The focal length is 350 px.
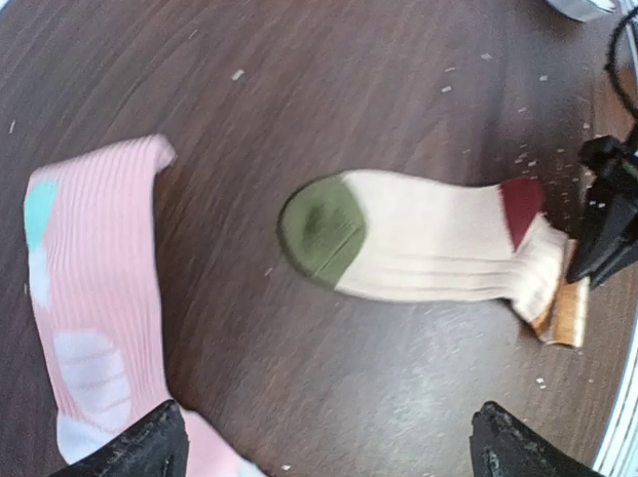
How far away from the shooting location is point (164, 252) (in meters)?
0.186

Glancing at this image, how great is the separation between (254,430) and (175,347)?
66mm

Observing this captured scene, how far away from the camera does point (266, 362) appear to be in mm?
185

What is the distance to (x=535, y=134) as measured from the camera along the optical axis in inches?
9.52

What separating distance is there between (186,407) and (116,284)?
0.267ft

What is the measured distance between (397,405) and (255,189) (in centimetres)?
15.7

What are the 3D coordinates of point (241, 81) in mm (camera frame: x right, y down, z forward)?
(-51, -104, 210)

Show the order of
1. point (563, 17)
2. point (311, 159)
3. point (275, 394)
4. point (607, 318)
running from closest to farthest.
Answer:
point (275, 394) → point (311, 159) → point (607, 318) → point (563, 17)

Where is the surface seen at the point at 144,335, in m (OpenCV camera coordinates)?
(-0.091, 0.050, 0.159)

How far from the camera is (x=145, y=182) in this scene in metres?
0.160

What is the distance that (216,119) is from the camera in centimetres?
20.3

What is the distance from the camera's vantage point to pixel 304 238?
7.85 inches

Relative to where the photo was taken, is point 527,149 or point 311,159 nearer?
point 311,159

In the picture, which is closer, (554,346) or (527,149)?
(554,346)

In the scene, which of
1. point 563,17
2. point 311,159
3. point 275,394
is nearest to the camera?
point 275,394

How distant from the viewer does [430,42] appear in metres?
0.240

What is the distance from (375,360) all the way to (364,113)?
0.158m

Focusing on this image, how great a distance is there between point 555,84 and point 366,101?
0.208 metres

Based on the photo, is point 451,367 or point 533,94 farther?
point 533,94

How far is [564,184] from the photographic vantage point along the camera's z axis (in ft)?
0.784

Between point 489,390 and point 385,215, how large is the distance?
0.140 metres

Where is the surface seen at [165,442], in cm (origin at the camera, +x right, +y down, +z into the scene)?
(-4.3, 5.6, 7.8)

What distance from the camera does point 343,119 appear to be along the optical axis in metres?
0.216
